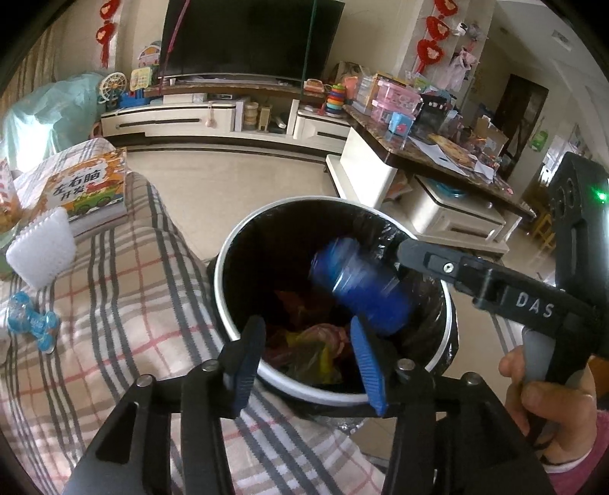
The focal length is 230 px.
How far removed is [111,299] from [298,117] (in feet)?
4.902

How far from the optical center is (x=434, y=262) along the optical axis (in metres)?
0.120

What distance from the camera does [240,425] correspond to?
0.114 metres

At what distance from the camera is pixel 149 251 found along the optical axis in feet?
0.572

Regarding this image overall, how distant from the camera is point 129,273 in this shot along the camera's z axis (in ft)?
0.515

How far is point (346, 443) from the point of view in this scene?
4.98 inches

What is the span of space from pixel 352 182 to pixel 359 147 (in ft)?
0.604

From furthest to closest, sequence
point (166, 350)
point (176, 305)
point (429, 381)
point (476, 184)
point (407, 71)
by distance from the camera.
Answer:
1. point (407, 71)
2. point (476, 184)
3. point (176, 305)
4. point (166, 350)
5. point (429, 381)

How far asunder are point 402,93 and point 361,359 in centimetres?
109.1

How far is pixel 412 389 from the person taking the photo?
0.063 metres

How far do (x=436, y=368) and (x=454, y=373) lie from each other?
2.600 ft

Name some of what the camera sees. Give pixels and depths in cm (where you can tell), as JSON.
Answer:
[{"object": "round trash bin", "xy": [228, 262], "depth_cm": 17.3}, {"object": "yellow wrapper", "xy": [319, 359]}, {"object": "plaid-covered tabletop", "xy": [114, 305], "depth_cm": 13.3}]

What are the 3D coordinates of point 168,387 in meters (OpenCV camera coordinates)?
(-0.051, 0.046, 0.066)

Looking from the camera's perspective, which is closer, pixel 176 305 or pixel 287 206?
pixel 176 305

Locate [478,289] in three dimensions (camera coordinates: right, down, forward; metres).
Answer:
(0.079, 0.013, 0.087)

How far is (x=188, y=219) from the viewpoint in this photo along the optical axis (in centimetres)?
93.3

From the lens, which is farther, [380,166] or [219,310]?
[380,166]

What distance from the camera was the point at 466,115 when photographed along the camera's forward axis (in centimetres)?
149.5
